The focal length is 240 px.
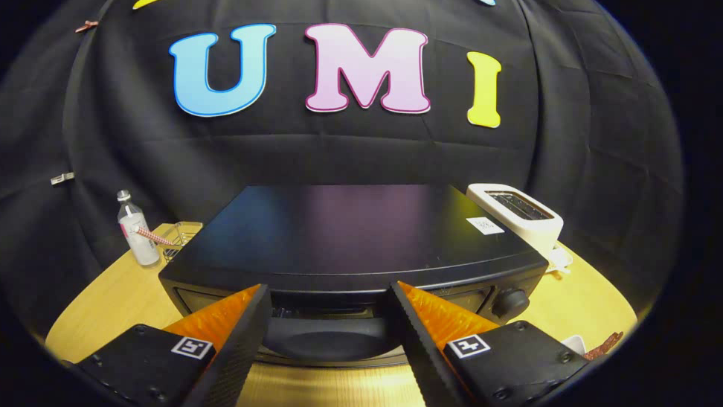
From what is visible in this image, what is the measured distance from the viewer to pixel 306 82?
55.9 cm

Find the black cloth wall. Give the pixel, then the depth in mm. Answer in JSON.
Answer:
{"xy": [323, 152], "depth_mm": 648}

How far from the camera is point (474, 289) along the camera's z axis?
0.157 meters

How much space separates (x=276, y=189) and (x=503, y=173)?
0.846 meters

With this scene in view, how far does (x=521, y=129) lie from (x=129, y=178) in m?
1.374

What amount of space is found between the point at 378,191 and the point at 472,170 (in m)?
0.599

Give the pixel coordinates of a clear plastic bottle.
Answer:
(137,233)

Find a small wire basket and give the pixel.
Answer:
(179, 236)

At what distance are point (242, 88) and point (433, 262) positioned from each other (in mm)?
638

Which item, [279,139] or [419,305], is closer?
[419,305]

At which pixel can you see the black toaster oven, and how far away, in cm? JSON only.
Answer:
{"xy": [345, 235], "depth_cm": 20.7}

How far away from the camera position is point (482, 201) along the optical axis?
411 millimetres

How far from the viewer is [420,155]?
71.3 cm

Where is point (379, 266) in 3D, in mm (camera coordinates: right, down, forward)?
(14, 51, 168)

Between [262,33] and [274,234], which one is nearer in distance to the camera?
[274,234]

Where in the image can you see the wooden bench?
[103,301]

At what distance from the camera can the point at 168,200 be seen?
0.555m

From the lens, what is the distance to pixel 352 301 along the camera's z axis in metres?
0.143

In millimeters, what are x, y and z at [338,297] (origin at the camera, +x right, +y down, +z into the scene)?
(-13, 67, 141)

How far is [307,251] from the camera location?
182mm

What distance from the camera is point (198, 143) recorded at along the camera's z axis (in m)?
0.541

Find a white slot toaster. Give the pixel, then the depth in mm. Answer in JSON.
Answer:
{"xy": [520, 212], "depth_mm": 358}

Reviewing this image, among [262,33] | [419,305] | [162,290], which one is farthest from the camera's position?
[262,33]
